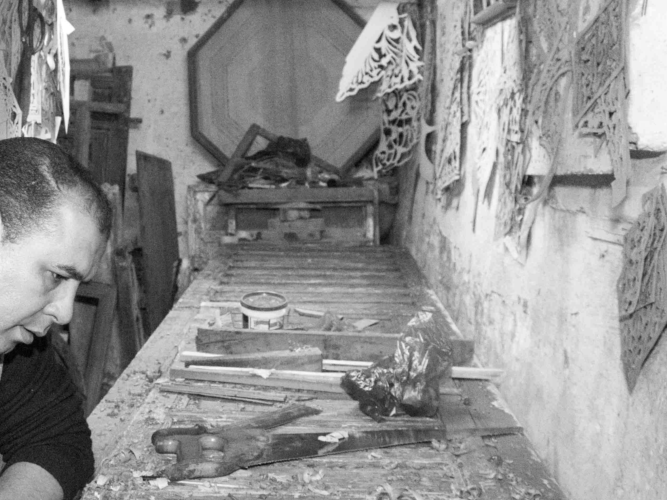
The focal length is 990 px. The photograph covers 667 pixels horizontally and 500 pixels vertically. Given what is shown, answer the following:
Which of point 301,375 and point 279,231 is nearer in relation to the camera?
point 301,375

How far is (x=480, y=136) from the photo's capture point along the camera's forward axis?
4.77 m

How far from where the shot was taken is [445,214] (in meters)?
5.80

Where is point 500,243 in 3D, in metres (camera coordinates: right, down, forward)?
(0.69, -0.03, 4.30)

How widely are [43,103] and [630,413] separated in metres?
2.25

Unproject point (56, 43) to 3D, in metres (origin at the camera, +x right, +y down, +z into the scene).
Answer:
(-1.06, -0.79, 3.67)

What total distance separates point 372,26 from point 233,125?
6.40 feet

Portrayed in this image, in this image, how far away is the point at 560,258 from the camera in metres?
3.35

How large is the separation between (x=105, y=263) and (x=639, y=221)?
461 centimetres

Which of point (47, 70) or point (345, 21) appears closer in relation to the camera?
point (47, 70)

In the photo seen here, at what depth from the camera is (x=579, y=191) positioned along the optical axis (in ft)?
10.2

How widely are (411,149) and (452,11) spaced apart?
1728 millimetres

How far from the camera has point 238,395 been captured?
3.27 m

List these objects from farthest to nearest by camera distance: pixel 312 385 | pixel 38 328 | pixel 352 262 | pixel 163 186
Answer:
pixel 163 186, pixel 352 262, pixel 312 385, pixel 38 328

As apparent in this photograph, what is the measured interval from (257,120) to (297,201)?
1.55 metres

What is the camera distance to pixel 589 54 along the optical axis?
9.40 ft

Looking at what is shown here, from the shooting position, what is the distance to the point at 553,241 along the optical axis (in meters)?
3.43

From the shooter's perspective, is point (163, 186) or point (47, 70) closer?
point (47, 70)

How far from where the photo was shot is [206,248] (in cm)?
742

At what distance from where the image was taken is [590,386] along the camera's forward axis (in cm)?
306

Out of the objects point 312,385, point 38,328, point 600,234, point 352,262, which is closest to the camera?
point 38,328

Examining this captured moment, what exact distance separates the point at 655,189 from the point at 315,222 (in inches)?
193

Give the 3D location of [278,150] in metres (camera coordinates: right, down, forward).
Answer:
(-0.44, -0.78, 7.79)
